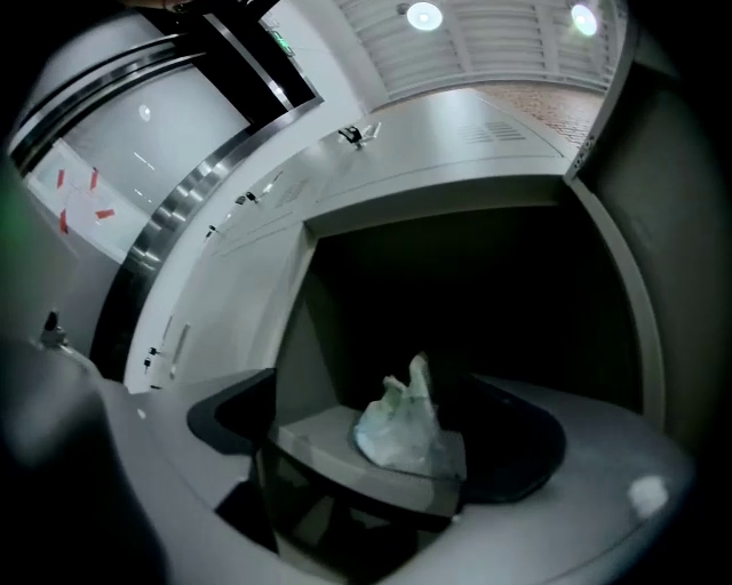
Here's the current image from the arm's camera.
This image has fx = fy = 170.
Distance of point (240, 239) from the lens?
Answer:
27.2cm
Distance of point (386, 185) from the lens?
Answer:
14.5cm
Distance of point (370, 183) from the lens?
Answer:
16.1cm
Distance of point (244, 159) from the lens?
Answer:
62.8cm
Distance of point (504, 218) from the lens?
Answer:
11.6cm
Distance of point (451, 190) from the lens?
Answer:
11.6cm
